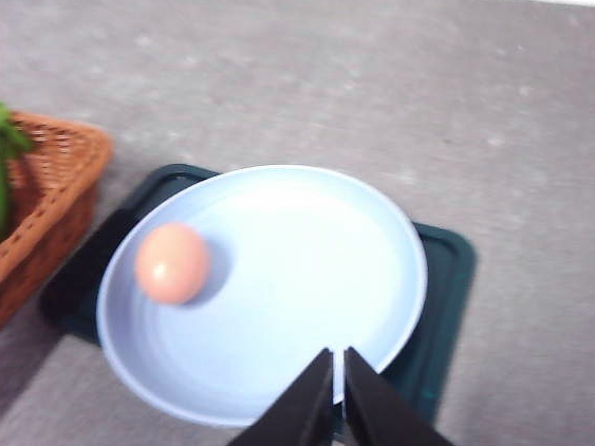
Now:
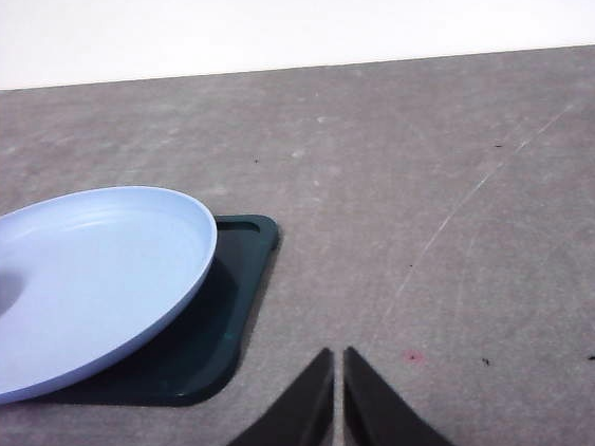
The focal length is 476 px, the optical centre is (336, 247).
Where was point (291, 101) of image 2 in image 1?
[489, 53]
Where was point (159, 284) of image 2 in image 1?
[356, 303]
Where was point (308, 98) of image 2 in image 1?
[509, 52]
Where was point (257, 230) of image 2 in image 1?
[453, 254]
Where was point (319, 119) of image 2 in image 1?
[522, 91]
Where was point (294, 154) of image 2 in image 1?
[491, 142]
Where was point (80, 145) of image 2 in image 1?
[260, 71]
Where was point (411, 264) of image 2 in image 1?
out of view
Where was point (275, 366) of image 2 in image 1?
[472, 440]
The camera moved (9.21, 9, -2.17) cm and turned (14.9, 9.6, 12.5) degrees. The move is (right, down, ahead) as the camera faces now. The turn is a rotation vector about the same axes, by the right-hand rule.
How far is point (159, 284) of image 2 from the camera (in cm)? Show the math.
In image 1: (356, 303)
Lens distortion: small
Without the rotation = (356, 303) rotated by (-14.9, -9.6, -12.5) degrees = (302, 438)
Disparity in y = 438 - 284 = 154 px
Pixels from centre = 438 - 247 = 191 px
Depth = (focal length * move down - pixels from centre * move ahead) / disparity = (476 * 9 - 191 * (-2.17)) / 154 = (4284 - (-414.47)) / 154 = 4698.47 / 154 = 30.5 cm
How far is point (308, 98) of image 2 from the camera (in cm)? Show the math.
In image 1: (509, 52)
Lens distortion: small
Without the rotation = (509, 52) rotated by (-14.9, -9.6, -12.5) degrees = (386, 169)
Disparity in x = 386 - 308 = 78 px
Pixels from centre = 386 - 336 = 50 px
Depth = (focal length * move right - pixels from centre * move ahead) / disparity = (476 * 9.21 - 50 * (-2.17)) / 78 = (4383.96 - (-108.5)) / 78 = 4492.46 / 78 = 57.6 cm
